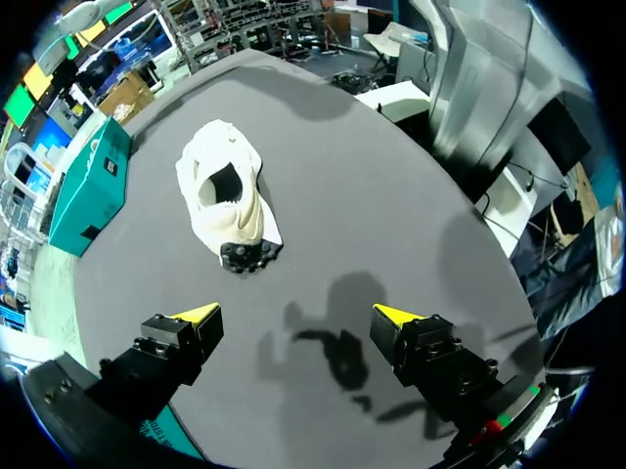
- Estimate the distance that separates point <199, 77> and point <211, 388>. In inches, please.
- The segment joining point <199, 77> and point <211, 388> has a length of 39.1 in.
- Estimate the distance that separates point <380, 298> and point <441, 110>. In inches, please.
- The segment joining point <380, 298> and point <441, 110> has a length of 25.3 in.
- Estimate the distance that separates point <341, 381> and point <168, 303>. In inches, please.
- The segment joining point <341, 381> and point <168, 303> has a length of 11.1 in.
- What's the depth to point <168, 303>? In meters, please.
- Point <168, 303> lies at roughly 0.269 m from the camera.
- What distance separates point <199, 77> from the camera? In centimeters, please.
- The range from the camera to point <199, 77> is 58.4 cm.
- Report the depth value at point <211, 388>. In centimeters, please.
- Point <211, 388> appears at a camera distance of 21.4 cm.
